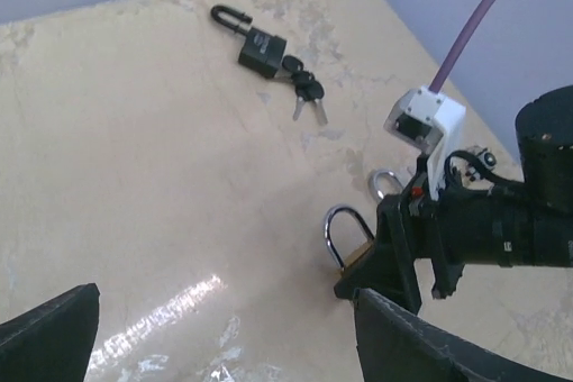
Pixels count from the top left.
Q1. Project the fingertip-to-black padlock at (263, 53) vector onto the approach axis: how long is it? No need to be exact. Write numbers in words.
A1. forty-one centimetres

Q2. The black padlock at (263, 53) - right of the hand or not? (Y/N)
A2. Y

